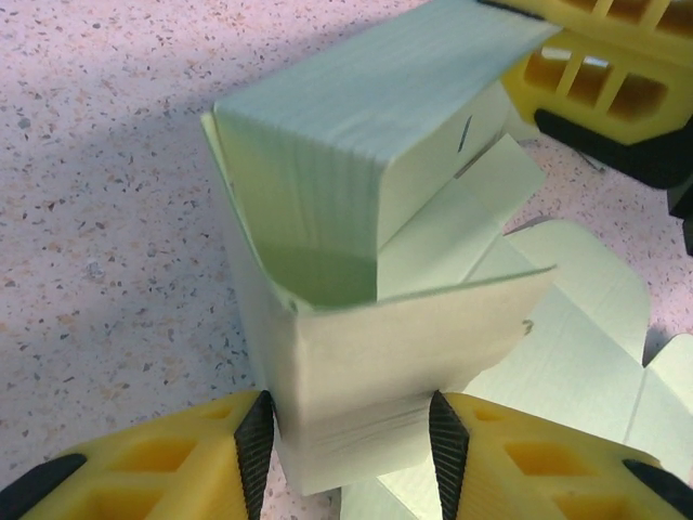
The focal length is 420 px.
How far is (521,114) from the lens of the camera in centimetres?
12.0

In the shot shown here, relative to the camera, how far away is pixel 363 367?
7.1cm

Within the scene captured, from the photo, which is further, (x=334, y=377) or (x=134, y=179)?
(x=134, y=179)

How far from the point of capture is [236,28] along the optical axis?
223mm

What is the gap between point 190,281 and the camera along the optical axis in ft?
0.55

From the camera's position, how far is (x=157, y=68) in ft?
0.65

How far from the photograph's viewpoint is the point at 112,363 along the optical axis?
0.15 m

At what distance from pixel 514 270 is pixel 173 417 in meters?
0.19

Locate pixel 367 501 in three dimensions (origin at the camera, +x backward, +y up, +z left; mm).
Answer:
(-154, -89, -8)

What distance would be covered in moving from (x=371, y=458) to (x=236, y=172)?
8.1 cm

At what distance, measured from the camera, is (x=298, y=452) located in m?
0.09

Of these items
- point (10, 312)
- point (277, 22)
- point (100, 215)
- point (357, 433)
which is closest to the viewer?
point (357, 433)

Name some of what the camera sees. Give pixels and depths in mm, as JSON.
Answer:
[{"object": "paper box", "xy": [379, 325], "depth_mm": 63}]

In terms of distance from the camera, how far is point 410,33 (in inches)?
3.78

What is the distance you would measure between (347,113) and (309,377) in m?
0.04

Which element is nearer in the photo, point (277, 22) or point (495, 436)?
point (495, 436)

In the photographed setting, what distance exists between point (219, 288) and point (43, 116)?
103 mm

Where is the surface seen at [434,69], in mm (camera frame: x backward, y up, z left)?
(-81, 37, -17)
